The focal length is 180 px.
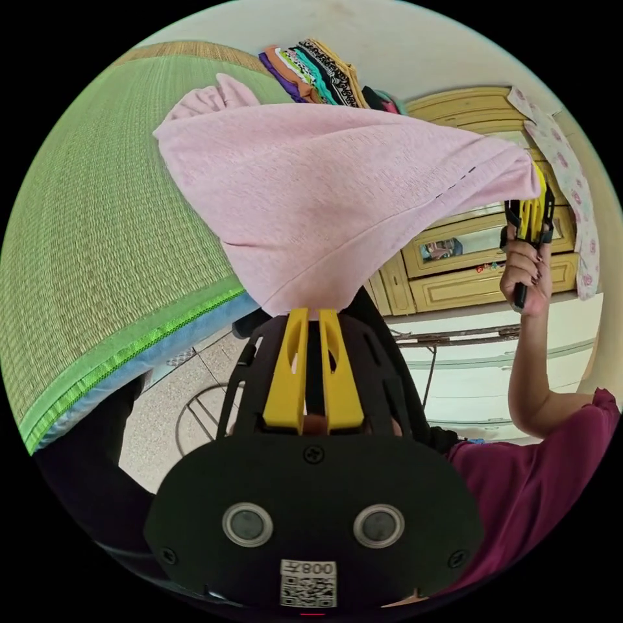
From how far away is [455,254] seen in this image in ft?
4.384

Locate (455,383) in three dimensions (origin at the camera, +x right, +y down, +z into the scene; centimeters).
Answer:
(154.6, 73.6, 158.3)

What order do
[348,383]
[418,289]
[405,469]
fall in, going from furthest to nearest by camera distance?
1. [418,289]
2. [348,383]
3. [405,469]

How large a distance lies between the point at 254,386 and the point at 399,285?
1.897 metres

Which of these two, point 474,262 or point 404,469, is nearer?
point 404,469

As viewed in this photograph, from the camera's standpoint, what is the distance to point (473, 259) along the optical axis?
119.3 centimetres

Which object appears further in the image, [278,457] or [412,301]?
[412,301]

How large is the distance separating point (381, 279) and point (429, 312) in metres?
0.620

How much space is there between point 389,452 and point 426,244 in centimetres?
185.1

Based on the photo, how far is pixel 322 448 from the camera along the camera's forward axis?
4.9cm

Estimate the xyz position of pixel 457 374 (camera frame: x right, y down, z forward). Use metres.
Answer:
(1.505, 0.610, 1.530)

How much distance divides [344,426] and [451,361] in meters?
2.012

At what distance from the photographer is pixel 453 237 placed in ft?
4.077

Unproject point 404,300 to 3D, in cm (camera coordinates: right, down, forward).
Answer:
(92.6, -17.8, 176.3)

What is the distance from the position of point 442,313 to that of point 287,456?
198.7 cm

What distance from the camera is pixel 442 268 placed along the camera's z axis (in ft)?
4.596

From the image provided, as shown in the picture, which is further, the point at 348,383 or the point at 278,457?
the point at 348,383

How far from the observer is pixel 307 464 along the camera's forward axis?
0.145 ft

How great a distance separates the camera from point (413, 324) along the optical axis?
1.711 metres

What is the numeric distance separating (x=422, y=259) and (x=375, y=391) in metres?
1.799

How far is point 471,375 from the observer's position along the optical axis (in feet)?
4.673

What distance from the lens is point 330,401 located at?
0.068 meters

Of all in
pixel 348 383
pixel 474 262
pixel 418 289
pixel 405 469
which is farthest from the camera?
pixel 418 289
